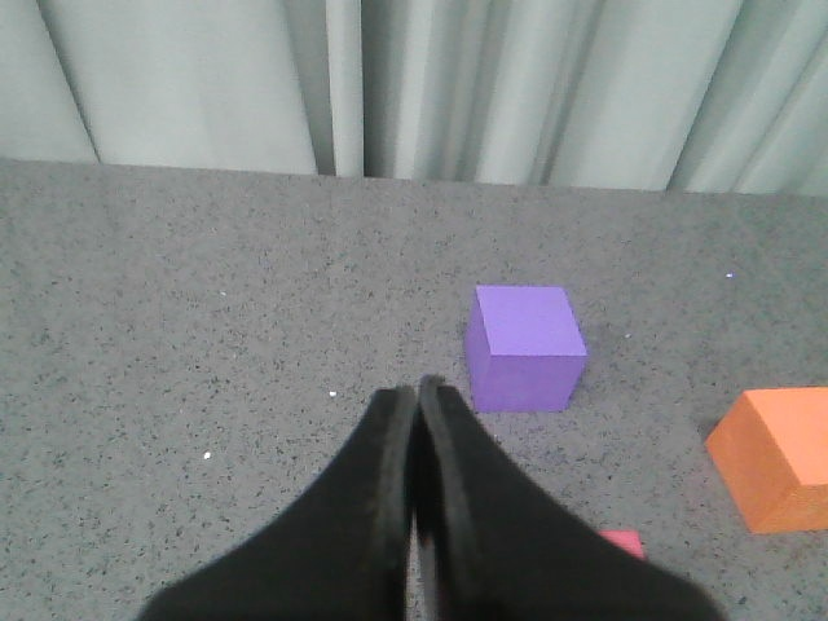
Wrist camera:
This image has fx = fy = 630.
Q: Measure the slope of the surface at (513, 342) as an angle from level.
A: about 1 degree
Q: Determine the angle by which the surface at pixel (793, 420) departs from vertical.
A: about 89 degrees
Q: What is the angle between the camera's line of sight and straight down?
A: about 44 degrees
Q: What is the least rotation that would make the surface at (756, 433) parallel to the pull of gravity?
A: about 1 degree
